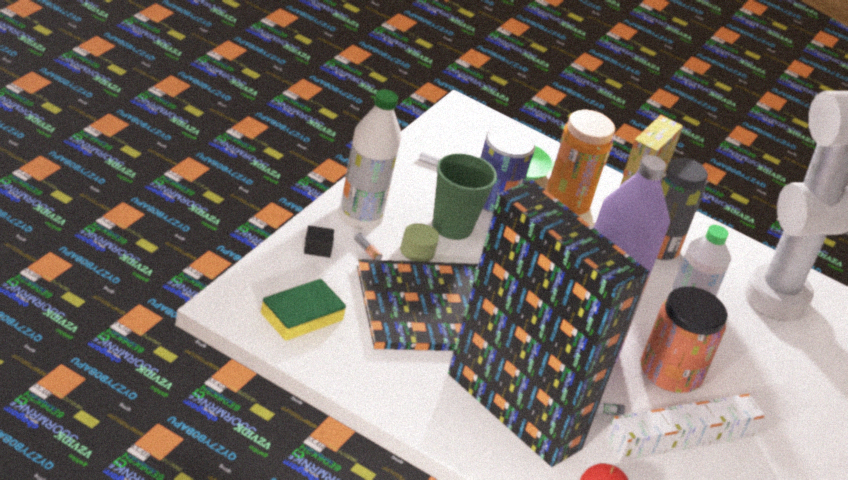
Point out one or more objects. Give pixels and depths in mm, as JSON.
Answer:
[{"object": "can", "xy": [507, 159], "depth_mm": 2200}, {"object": "bottle", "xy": [705, 261], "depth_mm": 2118}]

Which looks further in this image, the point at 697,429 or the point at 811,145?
the point at 811,145

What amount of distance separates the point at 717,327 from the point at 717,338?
0.019 meters

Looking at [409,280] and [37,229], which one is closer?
[409,280]

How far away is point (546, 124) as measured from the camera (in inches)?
150.52

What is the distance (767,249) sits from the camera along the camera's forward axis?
2330 mm

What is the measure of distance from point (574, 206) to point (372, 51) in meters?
1.737

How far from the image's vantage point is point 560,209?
179.7 centimetres

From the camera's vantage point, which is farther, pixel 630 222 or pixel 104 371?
pixel 104 371

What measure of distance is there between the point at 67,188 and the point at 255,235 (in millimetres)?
409

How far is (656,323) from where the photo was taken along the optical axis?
201.3 centimetres

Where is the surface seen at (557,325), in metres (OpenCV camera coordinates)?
(0.155, 0.099, 1.797)

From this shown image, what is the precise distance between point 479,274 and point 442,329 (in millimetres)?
178

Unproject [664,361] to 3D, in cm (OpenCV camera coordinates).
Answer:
(31.2, 15.8, 200.9)

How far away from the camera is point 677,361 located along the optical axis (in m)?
1.999

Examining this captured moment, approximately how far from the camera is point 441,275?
83.11 inches

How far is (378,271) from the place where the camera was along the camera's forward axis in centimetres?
209.1

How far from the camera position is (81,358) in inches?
113.86
